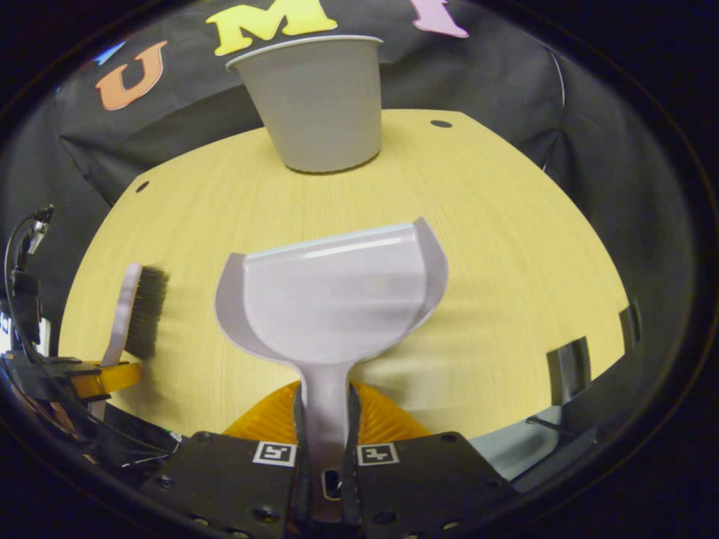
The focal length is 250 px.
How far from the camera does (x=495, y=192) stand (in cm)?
26.4

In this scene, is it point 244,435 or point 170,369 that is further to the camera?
point 170,369

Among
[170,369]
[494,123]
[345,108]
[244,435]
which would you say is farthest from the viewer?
[494,123]

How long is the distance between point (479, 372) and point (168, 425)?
0.29 m

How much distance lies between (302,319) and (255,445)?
0.418 ft

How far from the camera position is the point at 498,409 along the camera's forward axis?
0.444 ft

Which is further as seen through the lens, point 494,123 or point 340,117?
point 494,123

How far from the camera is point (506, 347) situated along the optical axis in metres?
0.16

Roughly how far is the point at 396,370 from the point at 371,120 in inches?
12.08

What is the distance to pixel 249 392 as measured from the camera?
157 millimetres

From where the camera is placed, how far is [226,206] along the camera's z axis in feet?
0.93

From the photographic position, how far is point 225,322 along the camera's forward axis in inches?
6.28

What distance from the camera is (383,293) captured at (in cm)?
18.8

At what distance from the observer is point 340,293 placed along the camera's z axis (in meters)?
0.19

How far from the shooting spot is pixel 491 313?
0.18m

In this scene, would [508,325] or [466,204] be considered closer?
[508,325]

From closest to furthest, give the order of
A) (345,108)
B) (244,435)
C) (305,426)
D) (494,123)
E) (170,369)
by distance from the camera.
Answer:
(244,435)
(305,426)
(170,369)
(345,108)
(494,123)

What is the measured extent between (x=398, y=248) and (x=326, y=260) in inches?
2.49

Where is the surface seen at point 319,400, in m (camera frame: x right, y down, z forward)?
(-0.020, 0.081, 0.112)

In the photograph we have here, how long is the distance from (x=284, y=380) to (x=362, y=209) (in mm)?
207

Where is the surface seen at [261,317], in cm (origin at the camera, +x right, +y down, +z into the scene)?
(-8.1, 4.5, 18.5)

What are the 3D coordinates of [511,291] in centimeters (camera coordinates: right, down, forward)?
(14.1, 2.2, 18.9)

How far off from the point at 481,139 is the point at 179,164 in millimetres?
672
